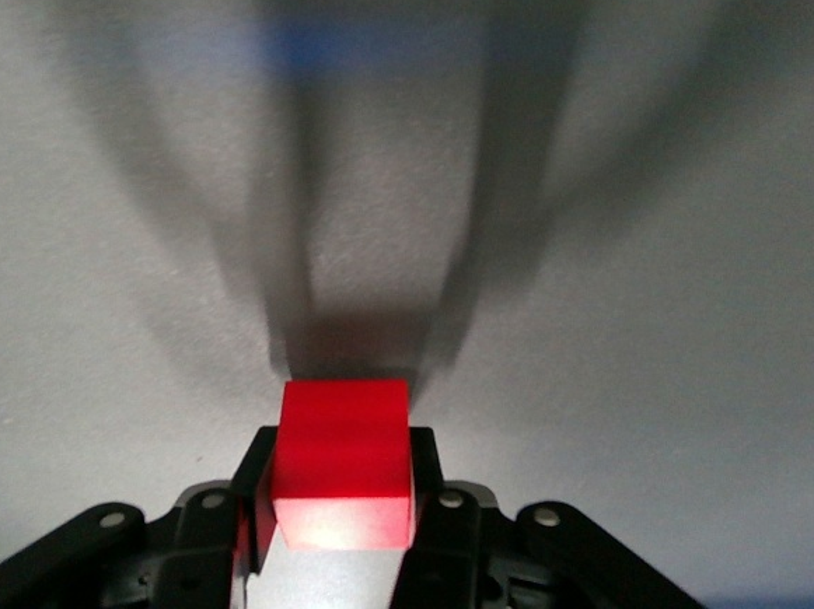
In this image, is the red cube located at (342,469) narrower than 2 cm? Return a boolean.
False

